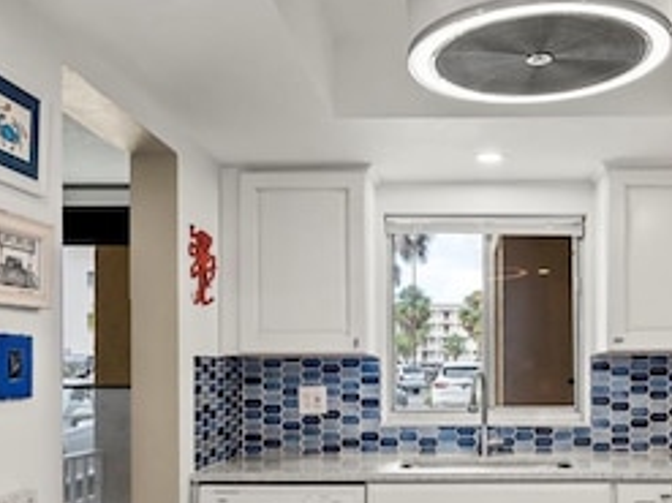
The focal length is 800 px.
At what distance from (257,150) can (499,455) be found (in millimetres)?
1619

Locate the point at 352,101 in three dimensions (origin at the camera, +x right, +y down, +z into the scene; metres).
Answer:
(0.08, -0.48, 2.78)

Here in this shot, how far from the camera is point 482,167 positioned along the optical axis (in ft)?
11.2

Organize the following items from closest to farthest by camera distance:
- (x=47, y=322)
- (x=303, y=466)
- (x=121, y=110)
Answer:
(x=47, y=322)
(x=121, y=110)
(x=303, y=466)

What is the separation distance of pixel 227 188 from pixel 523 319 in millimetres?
1428

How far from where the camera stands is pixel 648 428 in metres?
3.34

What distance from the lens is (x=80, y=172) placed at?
4.55m

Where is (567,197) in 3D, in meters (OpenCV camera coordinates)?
(1.07, -0.25, 3.59)

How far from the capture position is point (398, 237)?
3.80m

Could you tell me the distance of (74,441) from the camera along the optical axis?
4.68 m

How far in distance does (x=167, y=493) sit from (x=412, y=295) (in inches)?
57.5

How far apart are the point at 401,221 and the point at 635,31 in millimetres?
2179

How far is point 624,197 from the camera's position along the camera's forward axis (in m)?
3.19

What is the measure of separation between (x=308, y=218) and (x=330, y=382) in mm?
746

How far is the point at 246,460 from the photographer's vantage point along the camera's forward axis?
3434 mm

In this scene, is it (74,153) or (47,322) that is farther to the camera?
(74,153)

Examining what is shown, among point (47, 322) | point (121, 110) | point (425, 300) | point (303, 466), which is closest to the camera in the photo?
point (47, 322)

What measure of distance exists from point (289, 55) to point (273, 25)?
0.19 meters

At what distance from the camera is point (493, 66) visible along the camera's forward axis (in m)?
1.80

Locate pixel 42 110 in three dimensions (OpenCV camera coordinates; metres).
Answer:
(-0.67, -0.32, 2.10)

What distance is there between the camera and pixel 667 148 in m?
2.96

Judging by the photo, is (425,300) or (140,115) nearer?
(140,115)
